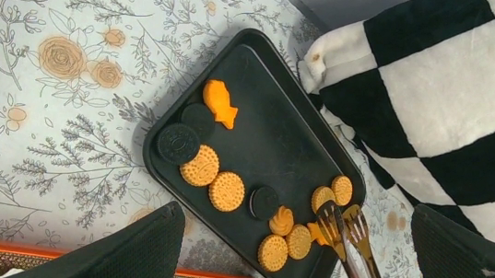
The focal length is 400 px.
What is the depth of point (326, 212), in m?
0.591
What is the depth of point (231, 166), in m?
0.496
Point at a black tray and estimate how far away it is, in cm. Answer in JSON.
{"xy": [281, 149], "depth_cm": 56.1}
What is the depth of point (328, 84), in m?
0.571
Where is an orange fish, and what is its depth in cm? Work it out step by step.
Location: (217, 94)
Endpoints: (208, 80), (232, 128)
Span in the image = √((232 − 208)² + (128 − 80)²) = 54 px
Actual span ≈ 6.5 cm
Depth = focal length × actual span ÷ span in the image = 400 × 6.5 ÷ 54 = 48.1 cm
